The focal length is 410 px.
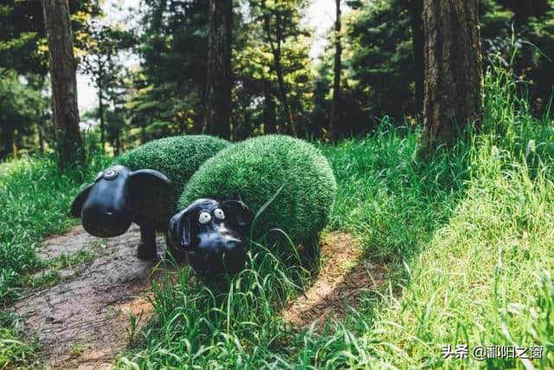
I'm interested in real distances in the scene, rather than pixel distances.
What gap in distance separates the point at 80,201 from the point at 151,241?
2.68ft

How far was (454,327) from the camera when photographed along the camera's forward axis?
201cm

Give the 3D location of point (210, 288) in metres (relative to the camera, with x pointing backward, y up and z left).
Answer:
(-2.75, -0.70, 0.45)

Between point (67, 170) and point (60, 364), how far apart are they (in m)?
5.08

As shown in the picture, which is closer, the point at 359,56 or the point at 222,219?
the point at 222,219

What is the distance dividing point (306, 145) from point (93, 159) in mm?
4981

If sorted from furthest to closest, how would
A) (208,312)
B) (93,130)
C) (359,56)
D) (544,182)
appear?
(359,56)
(93,130)
(544,182)
(208,312)

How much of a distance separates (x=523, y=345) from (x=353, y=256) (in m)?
1.74

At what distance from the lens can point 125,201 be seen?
122 inches

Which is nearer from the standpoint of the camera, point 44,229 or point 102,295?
point 102,295

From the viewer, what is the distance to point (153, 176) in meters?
3.25

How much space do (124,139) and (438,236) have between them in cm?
3302

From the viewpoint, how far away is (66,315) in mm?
3055

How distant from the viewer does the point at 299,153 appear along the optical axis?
130 inches

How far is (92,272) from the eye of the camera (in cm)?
381

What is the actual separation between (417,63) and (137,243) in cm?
671

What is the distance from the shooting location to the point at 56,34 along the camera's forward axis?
6.86 metres

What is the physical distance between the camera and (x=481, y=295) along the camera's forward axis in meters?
2.36

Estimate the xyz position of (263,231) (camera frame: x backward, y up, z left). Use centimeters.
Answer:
(-290, -33, 10)

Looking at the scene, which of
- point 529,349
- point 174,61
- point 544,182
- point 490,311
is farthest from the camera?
point 174,61

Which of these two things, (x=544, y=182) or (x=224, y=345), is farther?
(x=544, y=182)

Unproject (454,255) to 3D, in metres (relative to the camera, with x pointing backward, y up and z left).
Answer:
(-2.88, -0.50, -1.26)

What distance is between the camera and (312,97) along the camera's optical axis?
18.2 metres
